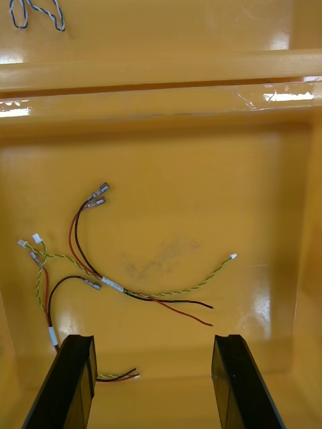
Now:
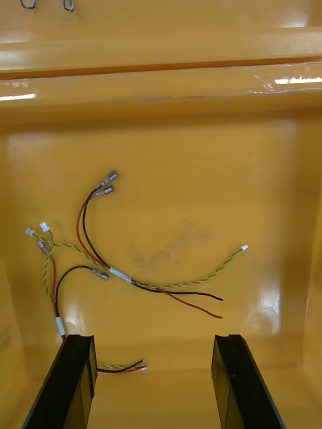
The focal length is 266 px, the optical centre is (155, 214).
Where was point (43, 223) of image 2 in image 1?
[36, 234]
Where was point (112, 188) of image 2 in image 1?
[103, 200]
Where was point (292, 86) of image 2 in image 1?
[273, 104]
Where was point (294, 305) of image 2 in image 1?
[283, 311]
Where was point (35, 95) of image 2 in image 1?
[28, 112]
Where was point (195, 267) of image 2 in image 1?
[186, 275]
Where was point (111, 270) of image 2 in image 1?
[103, 280]
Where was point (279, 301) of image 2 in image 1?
[269, 308]
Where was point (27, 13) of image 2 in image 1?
[19, 33]
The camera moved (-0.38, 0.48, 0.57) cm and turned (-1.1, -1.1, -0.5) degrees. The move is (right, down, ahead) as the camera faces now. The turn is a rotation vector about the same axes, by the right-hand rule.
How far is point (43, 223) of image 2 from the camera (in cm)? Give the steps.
Same point in image 1: (36, 234)
Lens distortion: small
Corrected for the turn = (36, 234) rotated by (1.1, 1.1, 0.5) degrees = (42, 228)
Shift in y = 228 - 223 = 5 px, too small to triangulate
Depth: about 23.6 cm
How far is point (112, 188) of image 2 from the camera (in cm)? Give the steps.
Same point in image 1: (103, 200)
Lens distortion: small
Corrected for the turn = (103, 200) rotated by (1.1, 1.1, 0.5) degrees = (108, 195)
Shift in y = 195 - 188 = 7 px, too small to triangulate
Depth: about 23.0 cm
